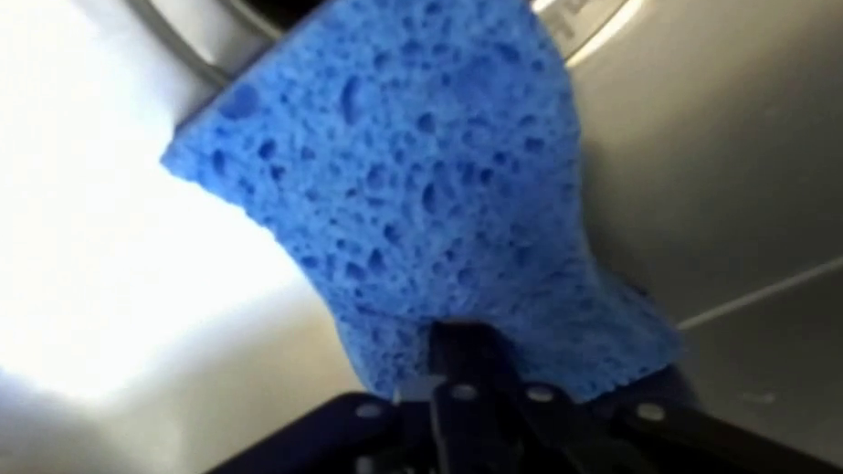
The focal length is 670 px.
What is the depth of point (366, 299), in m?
0.16
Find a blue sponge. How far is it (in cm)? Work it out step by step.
Position in the image: (384, 143)
Edges: (337, 322), (575, 114)
Size in pixels = √((575 − 337)² + (322 − 114)²) = 316 px
Actual size ≈ 6.9 cm
Depth = focal length × actual size / size in pixels = 670 × 6.9 / 316 = 14.6 cm
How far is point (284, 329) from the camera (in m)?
0.18
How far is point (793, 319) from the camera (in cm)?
17.3
